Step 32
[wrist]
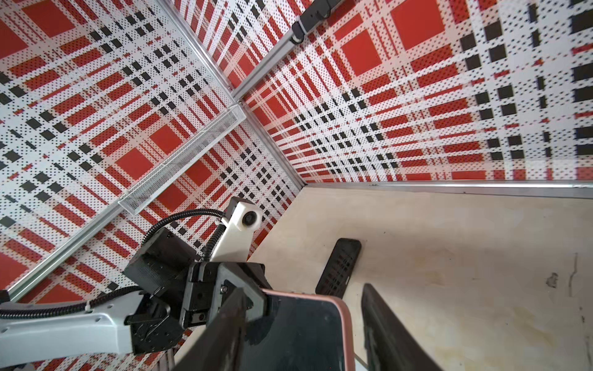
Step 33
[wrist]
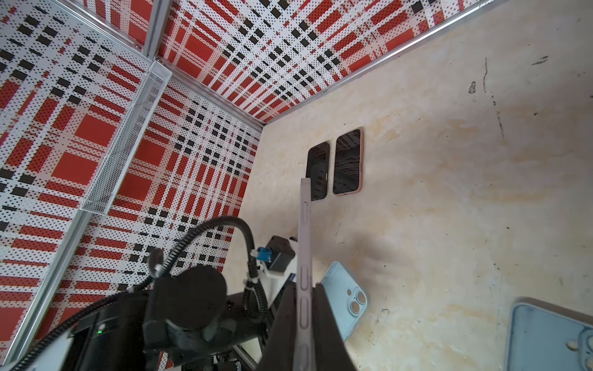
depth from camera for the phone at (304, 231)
109 mm
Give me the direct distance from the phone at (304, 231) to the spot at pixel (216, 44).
714 mm
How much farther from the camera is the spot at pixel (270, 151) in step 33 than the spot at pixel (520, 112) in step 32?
440 mm
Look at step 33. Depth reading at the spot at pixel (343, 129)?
542 mm
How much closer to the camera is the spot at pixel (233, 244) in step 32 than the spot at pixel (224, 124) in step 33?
611 mm
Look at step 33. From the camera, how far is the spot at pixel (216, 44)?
631 mm
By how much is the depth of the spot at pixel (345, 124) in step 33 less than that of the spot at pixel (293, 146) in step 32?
299 mm
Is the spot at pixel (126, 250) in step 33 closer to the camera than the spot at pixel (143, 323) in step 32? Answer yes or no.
no
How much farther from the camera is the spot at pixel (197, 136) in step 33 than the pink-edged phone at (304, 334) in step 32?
639 mm
